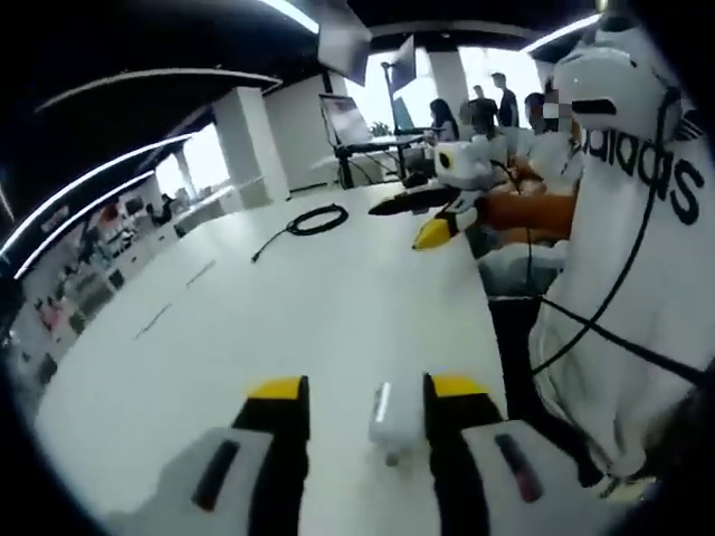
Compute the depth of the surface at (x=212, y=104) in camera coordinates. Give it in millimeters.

3090

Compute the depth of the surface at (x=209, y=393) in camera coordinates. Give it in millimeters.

189

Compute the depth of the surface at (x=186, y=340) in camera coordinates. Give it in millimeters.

272

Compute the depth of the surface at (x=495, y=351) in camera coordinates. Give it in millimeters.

177

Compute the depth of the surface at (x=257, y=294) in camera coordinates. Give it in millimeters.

341

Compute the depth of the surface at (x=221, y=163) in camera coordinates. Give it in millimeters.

4117

